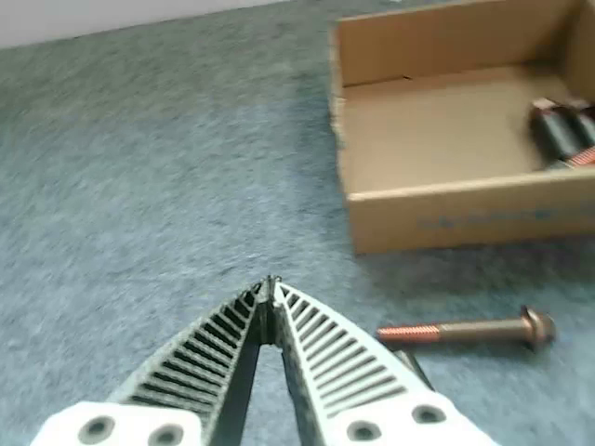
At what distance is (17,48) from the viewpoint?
452 mm

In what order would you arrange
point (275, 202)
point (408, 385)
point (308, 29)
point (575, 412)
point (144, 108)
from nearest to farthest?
point (408, 385) < point (575, 412) < point (275, 202) < point (144, 108) < point (308, 29)

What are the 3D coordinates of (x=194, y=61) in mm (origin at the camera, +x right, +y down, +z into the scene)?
(-91, -144, 376)

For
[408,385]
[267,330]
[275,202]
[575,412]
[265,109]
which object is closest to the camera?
[408,385]

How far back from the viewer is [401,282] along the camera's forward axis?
218 millimetres

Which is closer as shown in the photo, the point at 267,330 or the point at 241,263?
the point at 267,330

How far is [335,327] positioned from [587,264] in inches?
6.50

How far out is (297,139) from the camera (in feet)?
0.965

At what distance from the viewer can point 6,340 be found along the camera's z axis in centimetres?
24.0

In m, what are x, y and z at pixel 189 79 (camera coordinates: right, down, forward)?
(-0.093, -0.123, 0.362)

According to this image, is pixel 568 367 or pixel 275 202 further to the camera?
pixel 275 202

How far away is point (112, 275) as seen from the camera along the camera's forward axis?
0.833ft

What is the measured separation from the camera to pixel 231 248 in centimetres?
24.9

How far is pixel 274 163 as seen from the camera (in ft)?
0.932

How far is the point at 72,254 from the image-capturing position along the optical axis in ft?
0.885

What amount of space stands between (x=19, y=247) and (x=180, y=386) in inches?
10.00

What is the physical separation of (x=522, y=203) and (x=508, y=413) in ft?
0.299

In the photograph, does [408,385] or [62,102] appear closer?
[408,385]

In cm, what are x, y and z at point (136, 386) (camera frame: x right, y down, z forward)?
(-3.2, 3.3, 8.5)

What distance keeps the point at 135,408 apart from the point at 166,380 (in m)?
0.014

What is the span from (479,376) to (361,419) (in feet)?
0.440

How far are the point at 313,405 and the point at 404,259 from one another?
15.2 centimetres

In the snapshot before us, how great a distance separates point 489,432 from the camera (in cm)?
17.2
